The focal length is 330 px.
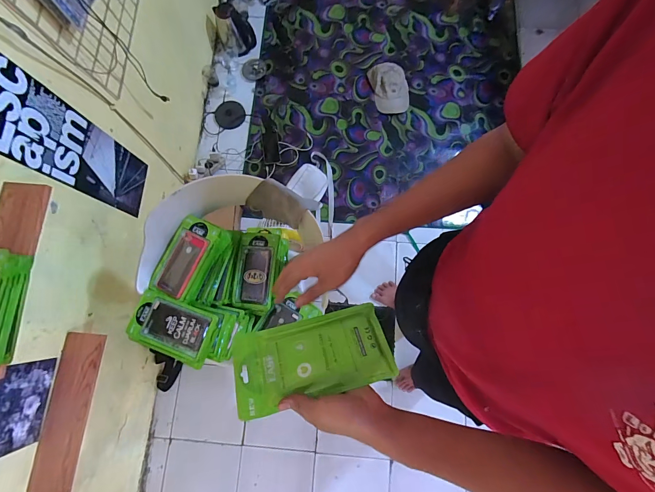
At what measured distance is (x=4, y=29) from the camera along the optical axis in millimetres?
663

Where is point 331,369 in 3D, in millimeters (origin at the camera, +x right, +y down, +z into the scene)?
(5, 164, 433)

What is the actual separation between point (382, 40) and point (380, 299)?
4.406ft

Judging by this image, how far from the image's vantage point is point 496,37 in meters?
1.664

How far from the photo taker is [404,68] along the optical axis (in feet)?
5.430

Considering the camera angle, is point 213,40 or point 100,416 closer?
point 100,416

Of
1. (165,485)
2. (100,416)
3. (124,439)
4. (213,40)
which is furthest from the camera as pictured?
(213,40)

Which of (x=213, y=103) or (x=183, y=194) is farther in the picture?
(x=213, y=103)

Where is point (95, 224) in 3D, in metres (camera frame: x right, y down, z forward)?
(-0.696, -0.064, 0.979)

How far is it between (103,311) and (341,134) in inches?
47.92

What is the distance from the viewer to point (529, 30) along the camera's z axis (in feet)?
5.432

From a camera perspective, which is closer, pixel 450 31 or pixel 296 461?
pixel 296 461

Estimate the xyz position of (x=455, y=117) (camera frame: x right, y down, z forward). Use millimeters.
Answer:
(617, -616, 1562)

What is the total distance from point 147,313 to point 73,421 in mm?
365

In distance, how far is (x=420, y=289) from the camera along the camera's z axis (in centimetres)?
59.2

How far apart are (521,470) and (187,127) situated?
165.2 centimetres

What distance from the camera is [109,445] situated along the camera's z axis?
42.73 inches

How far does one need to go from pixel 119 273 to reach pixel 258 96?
3.482 ft

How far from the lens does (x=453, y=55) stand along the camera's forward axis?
164.3 cm

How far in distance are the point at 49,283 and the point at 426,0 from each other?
207.9cm

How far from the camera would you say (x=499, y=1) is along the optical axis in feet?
5.751

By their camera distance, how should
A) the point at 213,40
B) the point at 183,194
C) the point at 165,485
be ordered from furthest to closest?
the point at 213,40 → the point at 165,485 → the point at 183,194

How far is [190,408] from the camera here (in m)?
1.333
